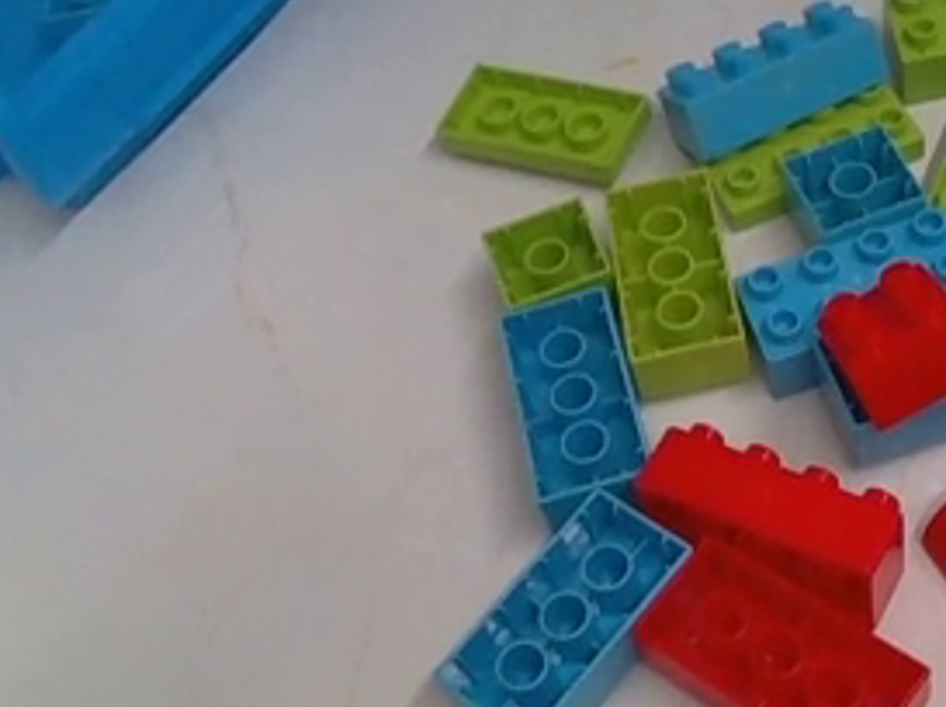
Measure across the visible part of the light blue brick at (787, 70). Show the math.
Physical span ~ 6.6 cm
Endpoints: (673, 124), (874, 31)
Span in pixels = sqrt((874 - 673)**2 + (124 - 31)**2) = 221 px
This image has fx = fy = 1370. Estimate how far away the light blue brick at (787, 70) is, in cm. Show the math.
Distance from the camera = focal length * physical span / span in pixels = 1370 * 6.6 / 221 = 40.9 cm
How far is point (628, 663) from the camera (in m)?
0.336
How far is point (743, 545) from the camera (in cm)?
33.1
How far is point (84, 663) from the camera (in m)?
0.376
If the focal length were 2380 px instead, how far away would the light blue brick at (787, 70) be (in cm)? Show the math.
Distance from the camera = focal length * physical span / span in pixels = 2380 * 6.6 / 221 = 71.1 cm
